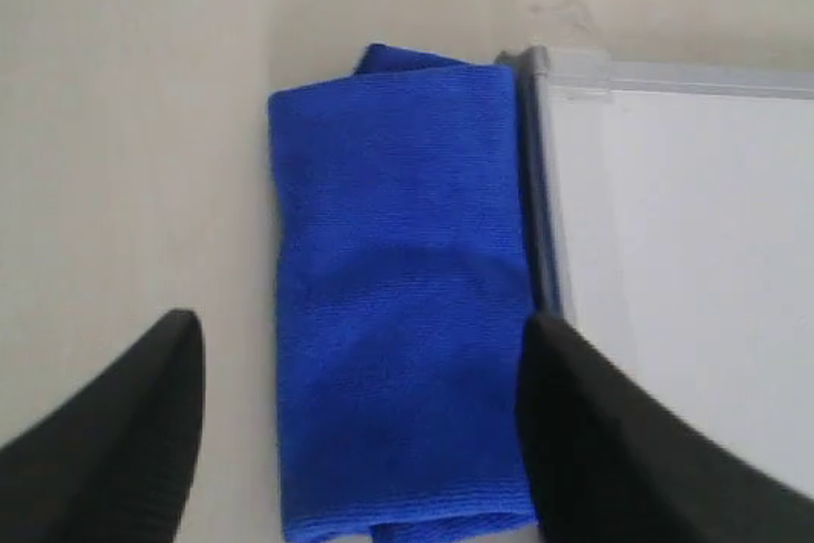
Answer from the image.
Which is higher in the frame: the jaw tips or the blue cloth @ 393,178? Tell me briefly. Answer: The blue cloth @ 393,178 is higher in the frame.
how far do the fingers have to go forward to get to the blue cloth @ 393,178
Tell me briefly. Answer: Along the tool axis, the blue cloth @ 393,178 sits beyond the tool tip by 0.127 m.
